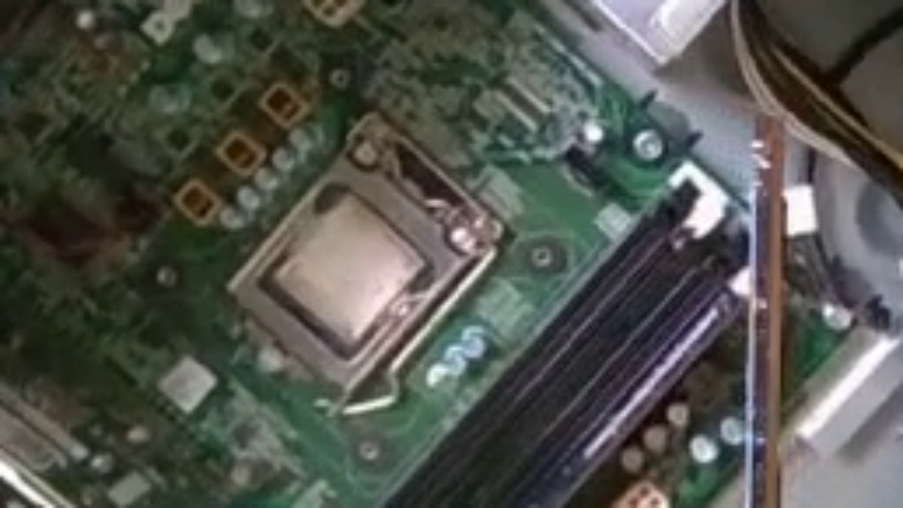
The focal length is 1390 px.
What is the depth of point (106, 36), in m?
0.381
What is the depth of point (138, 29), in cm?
38.3
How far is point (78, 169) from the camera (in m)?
0.387
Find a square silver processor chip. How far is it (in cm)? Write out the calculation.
Pixel: (386, 243)
Edges: (286, 348), (442, 173)
Size in the image = √((442 - 286)² + (348 - 173)²) = 234 px
True size ≈ 6.6 cm
Depth = focal length · true size / size in the image = 1390 · 6.6 / 234 = 39.2 cm
